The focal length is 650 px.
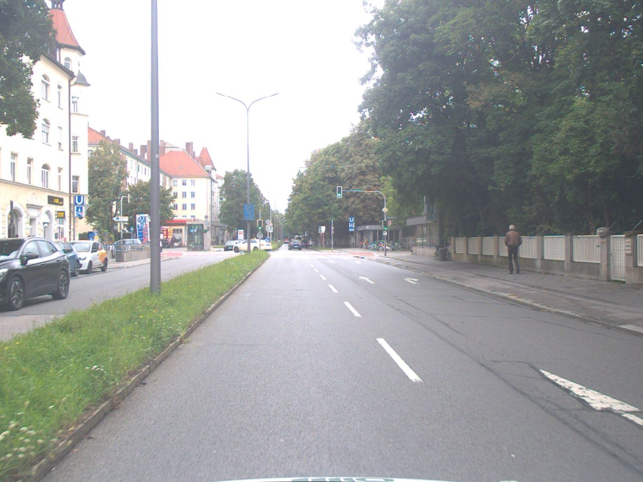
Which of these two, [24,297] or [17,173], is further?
[17,173]

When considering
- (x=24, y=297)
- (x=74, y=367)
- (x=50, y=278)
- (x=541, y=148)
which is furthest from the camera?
(x=541, y=148)

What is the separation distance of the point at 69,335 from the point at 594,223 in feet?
65.2

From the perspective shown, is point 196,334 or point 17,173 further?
point 17,173

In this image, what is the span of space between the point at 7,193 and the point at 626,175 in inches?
1540

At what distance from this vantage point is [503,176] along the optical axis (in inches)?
1074

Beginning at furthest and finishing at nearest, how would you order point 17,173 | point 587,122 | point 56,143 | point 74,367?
point 56,143 > point 17,173 > point 587,122 > point 74,367

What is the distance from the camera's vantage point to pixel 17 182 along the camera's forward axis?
154 ft

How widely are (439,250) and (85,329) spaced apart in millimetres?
37124

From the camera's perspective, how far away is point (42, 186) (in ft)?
169

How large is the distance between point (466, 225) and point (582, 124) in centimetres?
1756

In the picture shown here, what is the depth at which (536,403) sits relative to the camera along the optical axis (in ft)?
20.1

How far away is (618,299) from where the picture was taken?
1657cm

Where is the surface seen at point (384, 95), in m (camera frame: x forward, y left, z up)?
(30.81, -2.98, 6.59)

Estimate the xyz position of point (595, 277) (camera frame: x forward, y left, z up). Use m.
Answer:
(22.20, -9.28, -1.19)

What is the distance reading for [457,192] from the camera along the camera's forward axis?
38817 millimetres

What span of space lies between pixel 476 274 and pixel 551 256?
10.3ft

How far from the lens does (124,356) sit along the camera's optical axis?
6.20 meters

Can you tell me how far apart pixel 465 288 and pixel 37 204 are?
39559 mm

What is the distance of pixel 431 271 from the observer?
30979mm

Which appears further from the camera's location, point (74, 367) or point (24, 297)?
point (24, 297)

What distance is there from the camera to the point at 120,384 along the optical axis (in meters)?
5.88

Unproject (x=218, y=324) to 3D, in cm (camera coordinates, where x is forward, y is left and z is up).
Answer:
(1162, 186, -143)
